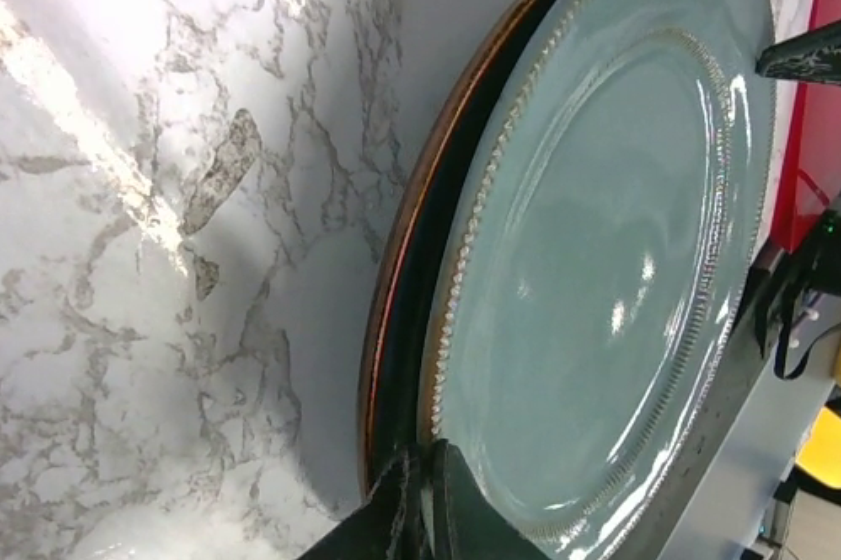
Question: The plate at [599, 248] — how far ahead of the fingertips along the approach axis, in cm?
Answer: 9.5 cm

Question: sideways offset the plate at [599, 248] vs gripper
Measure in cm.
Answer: Right: 5.8 cm

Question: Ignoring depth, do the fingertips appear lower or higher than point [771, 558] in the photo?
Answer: Higher

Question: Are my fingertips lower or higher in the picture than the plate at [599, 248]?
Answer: Lower

